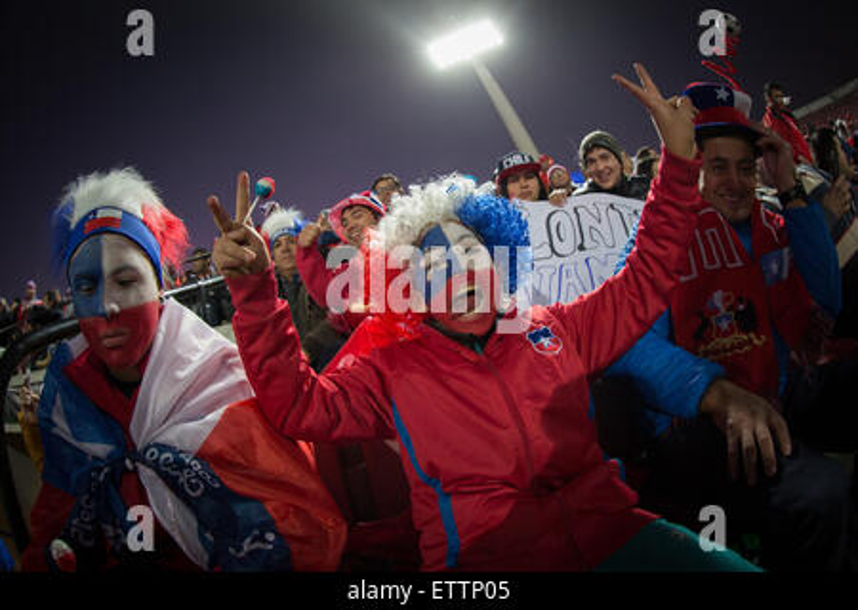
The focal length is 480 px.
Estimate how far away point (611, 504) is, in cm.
82.1
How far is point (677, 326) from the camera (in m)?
1.06
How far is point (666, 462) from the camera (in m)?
1.01
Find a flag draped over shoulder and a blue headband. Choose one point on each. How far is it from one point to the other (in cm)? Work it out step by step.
Flag draped over shoulder: at (189, 458), depth ≈ 80.1 cm
Blue headband: at (119, 227), depth ≈ 87.7 cm
Gap in the image plane ≈ 43.4 cm
Depth gap = 87.7 - 80.1 = 7.6 cm
Straight-line distance = √(gap in the image plane² + depth gap²) = √(43.4² + 7.6²) = 44.1 cm
